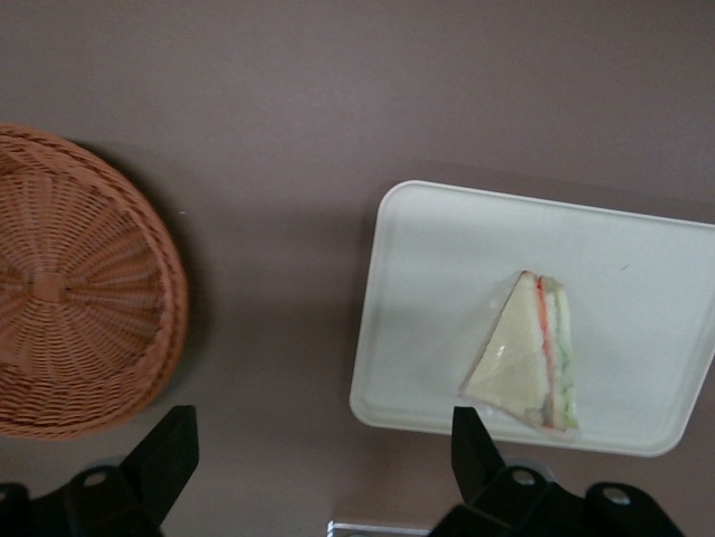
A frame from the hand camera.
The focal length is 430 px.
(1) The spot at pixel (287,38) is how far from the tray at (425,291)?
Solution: 26.8 cm
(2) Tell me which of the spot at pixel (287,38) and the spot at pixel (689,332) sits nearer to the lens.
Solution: the spot at pixel (287,38)
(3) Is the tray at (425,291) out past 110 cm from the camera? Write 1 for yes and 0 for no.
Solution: 0
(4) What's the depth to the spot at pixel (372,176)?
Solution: 41.3 cm
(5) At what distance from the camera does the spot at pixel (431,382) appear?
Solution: 47.0 cm
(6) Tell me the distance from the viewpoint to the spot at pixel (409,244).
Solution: 43.0 cm
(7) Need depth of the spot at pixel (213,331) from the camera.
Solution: 45.1 cm
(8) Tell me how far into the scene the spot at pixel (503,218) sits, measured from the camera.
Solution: 42.5 cm
